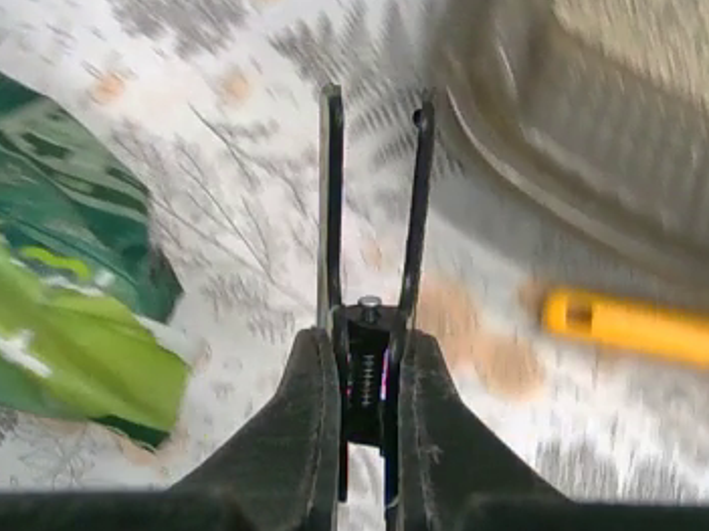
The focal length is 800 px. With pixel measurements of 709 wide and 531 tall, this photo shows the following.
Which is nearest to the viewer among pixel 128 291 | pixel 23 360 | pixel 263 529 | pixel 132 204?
pixel 263 529

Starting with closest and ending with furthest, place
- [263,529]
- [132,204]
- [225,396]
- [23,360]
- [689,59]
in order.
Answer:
[263,529], [23,360], [132,204], [225,396], [689,59]

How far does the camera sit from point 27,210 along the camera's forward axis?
0.274m

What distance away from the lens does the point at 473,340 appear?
1.267 feet

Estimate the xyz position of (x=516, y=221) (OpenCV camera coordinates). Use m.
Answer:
(0.081, -0.022, 0.397)

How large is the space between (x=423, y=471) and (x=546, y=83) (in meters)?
0.262

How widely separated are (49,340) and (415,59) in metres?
0.255

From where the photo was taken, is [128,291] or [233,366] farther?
[233,366]

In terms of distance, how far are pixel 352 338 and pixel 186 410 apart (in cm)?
25.1

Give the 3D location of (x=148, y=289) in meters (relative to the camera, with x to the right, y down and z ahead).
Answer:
(-0.070, 0.008, 0.272)

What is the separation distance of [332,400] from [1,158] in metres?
0.233

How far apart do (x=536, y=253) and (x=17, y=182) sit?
0.785 ft

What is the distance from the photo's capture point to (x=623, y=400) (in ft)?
1.272

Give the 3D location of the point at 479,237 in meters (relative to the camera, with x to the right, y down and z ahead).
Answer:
(0.062, -0.014, 0.394)

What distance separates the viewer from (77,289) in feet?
0.844

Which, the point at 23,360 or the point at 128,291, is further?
the point at 128,291

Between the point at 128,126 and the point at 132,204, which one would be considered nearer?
the point at 132,204

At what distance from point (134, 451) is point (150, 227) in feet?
0.407

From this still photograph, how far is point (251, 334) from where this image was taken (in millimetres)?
378

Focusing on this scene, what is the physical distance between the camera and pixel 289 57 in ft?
1.312

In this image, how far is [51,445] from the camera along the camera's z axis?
1.191 ft

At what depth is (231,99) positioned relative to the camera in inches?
15.51

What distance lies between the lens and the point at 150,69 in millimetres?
393
